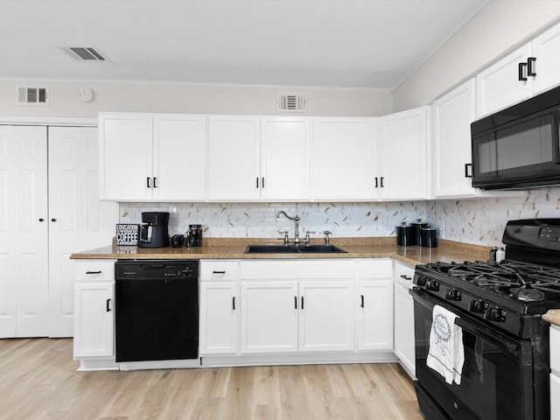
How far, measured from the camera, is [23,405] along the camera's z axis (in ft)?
7.42

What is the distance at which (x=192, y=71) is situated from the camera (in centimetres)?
316

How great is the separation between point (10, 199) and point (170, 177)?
1.69 metres

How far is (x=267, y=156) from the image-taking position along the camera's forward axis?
3.13m

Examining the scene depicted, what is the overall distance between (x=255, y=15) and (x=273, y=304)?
81.1 inches

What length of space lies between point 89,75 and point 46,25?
2.90 ft

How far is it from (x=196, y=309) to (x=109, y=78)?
7.52ft

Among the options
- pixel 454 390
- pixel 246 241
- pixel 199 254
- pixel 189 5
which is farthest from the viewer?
pixel 246 241

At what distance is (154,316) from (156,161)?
1289 mm

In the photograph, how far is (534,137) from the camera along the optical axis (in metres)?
1.64

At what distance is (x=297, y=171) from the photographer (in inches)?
124

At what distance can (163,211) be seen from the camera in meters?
3.43

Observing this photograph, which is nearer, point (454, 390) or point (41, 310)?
point (454, 390)

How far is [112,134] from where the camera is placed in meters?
3.06

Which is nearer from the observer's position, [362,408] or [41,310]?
[362,408]

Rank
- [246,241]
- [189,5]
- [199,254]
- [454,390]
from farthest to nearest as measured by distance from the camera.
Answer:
[246,241], [199,254], [189,5], [454,390]

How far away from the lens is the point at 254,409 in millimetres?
2215

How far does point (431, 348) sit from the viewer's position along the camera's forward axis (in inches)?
70.7

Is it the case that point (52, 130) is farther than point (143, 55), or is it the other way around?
point (52, 130)

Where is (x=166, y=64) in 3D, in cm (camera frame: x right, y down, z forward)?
(-96, -124, 302)

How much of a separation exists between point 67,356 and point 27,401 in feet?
2.35

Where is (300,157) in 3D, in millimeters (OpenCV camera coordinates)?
(182, -469, 3154)

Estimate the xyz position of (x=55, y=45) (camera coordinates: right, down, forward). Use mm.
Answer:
(-1696, -1246, 2691)
